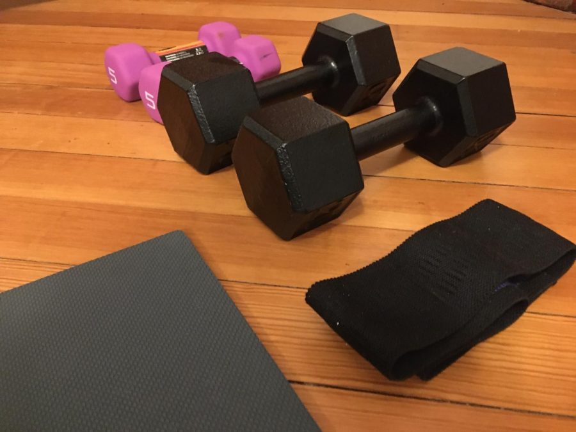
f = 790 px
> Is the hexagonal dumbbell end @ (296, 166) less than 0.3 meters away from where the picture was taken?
No
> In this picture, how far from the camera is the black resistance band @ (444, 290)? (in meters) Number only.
0.62
